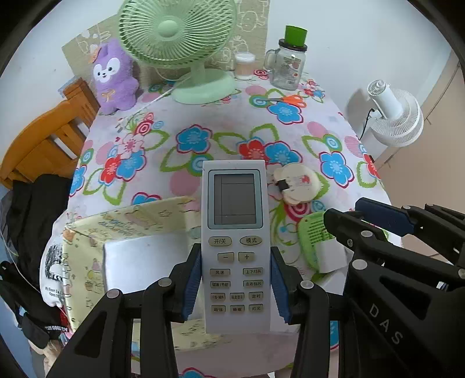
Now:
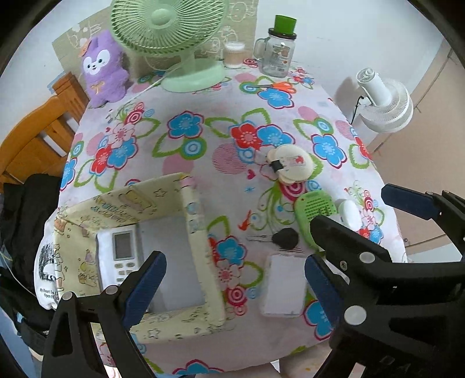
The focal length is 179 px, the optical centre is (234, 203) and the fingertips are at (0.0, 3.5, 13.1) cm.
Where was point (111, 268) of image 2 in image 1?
[117, 277]
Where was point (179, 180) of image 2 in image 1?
[183, 203]
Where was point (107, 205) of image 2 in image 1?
[114, 221]
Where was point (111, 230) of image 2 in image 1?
[118, 241]
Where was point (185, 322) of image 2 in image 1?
[184, 335]
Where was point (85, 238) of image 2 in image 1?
[93, 247]
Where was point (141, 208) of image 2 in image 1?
[147, 225]
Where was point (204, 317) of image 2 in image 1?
[202, 331]
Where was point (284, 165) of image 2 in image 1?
[289, 185]
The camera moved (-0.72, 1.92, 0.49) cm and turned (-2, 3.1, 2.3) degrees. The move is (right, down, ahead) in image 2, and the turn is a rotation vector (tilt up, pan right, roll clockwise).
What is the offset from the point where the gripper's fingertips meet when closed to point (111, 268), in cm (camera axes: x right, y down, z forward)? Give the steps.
Match in image 1: (117, 277)
Lens distortion: too large to triangulate
Depth ≈ 21.0 cm
Right of the camera ≈ -18.5 cm
Down from the camera ≈ 9.9 cm
From the fingertips = (right, down, depth) - fingertips = (-18.5, 9.9, 21.0) - (0.0, 3.5, 13.1) = (-18.5, 6.4, 7.9) cm
Between the fingers? no
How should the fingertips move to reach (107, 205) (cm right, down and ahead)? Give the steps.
Match in image 1: (114, 221)
Lens distortion: too large to triangulate
Depth ≈ 16.5 cm
Right of the camera ≈ -14.3 cm
Down from the camera ≈ 0.3 cm
From the fingertips = (right, down, depth) - fingertips = (-14.3, 0.3, 16.5) - (0.0, 3.5, 13.1) = (-14.3, -3.2, 3.4) cm
Between the fingers? no
